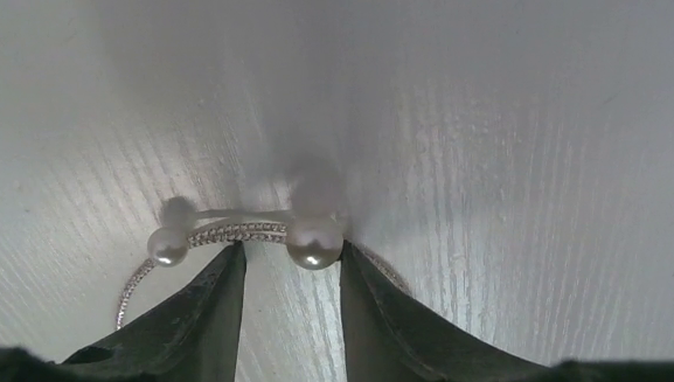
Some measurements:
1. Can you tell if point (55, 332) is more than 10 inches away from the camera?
no
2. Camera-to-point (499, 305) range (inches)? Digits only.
6.5
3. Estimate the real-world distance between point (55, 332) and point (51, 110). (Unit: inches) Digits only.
3.5
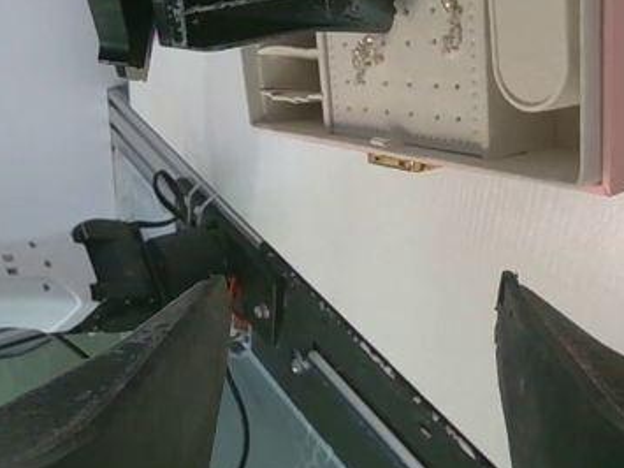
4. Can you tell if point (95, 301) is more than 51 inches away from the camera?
no
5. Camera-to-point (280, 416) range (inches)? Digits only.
26.3
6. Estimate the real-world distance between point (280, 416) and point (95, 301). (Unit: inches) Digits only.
7.6
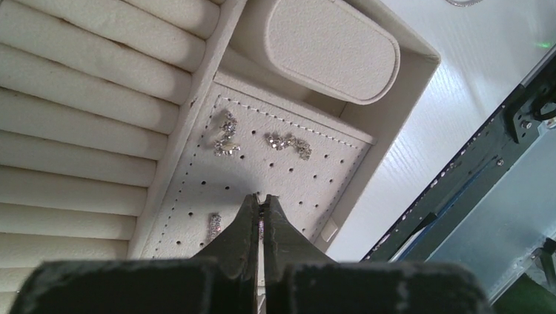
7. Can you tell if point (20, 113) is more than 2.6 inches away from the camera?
yes
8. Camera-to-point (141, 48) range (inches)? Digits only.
4.3
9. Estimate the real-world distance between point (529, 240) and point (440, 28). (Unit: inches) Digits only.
23.1
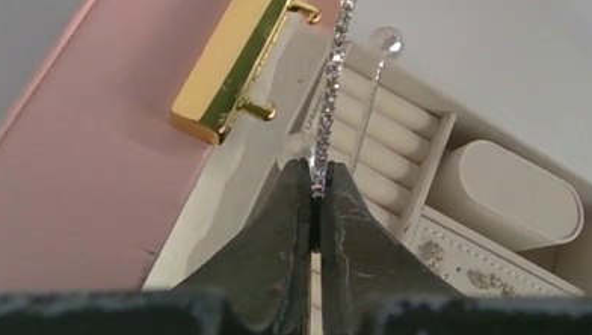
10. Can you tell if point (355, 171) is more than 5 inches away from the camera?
yes
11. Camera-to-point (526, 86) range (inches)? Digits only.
17.0
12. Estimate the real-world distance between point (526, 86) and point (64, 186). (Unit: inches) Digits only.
15.1
